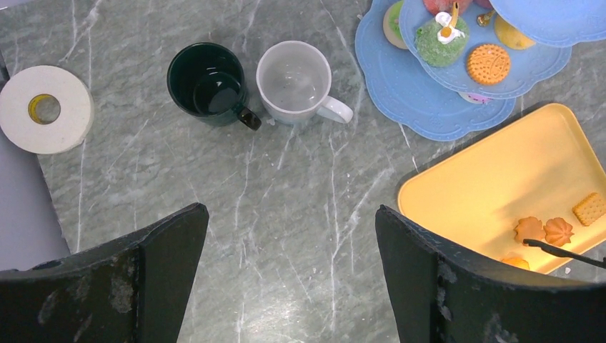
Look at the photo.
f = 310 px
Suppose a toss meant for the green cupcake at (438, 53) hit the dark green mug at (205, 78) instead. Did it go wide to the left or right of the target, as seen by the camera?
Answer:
left
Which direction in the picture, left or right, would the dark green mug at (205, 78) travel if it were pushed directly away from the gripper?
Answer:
left
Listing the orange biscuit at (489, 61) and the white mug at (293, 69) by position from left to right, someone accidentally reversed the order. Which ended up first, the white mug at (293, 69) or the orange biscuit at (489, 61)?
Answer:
the orange biscuit
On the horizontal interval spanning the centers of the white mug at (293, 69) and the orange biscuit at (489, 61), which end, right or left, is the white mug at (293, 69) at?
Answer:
left
